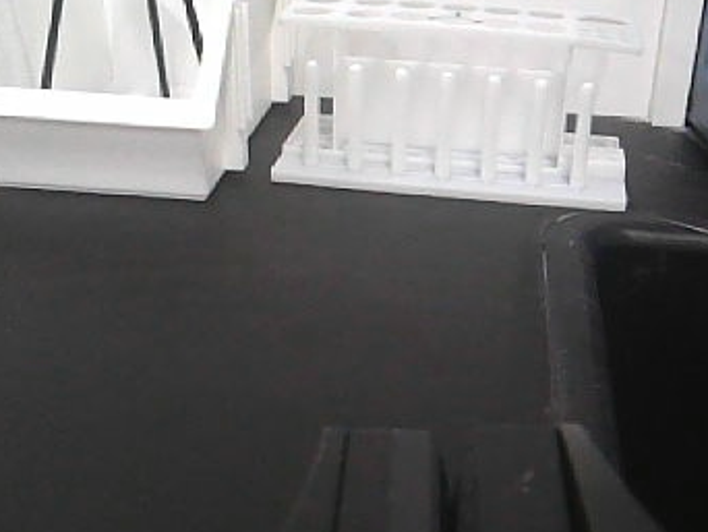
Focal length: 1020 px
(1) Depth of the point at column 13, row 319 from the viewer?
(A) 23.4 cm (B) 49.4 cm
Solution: B
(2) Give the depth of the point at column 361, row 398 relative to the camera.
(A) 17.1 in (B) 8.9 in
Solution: A
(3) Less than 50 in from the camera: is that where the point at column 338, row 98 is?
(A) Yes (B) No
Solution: A
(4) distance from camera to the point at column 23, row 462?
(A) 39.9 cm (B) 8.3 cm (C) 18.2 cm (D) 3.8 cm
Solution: A
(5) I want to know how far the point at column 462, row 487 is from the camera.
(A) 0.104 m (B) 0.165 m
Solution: A
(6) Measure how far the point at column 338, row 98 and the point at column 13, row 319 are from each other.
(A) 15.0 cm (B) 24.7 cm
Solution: B
